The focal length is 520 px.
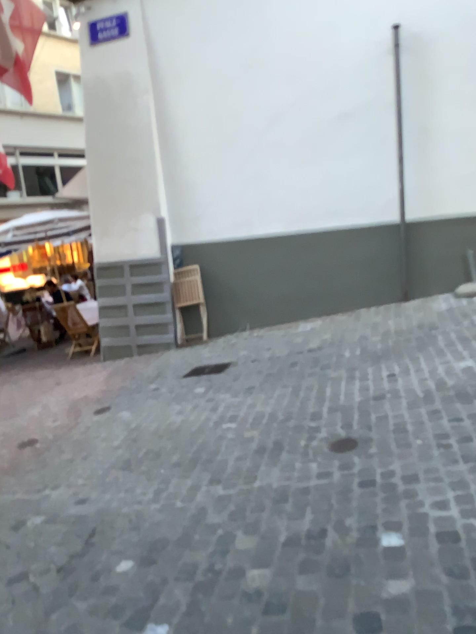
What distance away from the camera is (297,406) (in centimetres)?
389

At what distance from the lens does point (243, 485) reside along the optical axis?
9.48ft

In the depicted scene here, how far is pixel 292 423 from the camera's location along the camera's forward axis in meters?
3.58

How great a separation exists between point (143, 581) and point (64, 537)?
78cm

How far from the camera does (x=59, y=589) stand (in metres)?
2.32

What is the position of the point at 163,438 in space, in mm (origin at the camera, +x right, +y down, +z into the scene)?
(-543, 952, 3885)

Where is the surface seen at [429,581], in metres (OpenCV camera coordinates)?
(0.68, 0.97, 1.87)

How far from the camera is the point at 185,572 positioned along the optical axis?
7.40 feet

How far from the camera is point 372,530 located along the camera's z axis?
7.34 ft

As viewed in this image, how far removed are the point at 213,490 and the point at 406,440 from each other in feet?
3.63

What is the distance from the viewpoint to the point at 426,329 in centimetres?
480

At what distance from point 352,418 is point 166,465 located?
1244 mm

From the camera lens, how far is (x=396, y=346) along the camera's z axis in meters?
4.59

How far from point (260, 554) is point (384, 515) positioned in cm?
57

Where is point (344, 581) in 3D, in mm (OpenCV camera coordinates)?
(405, 1025, 1972)

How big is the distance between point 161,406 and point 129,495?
1604mm

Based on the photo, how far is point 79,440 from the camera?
4.30 metres
